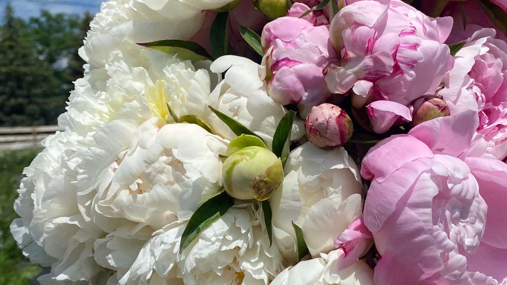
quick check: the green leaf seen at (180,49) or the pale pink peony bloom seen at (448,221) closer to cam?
The pale pink peony bloom.
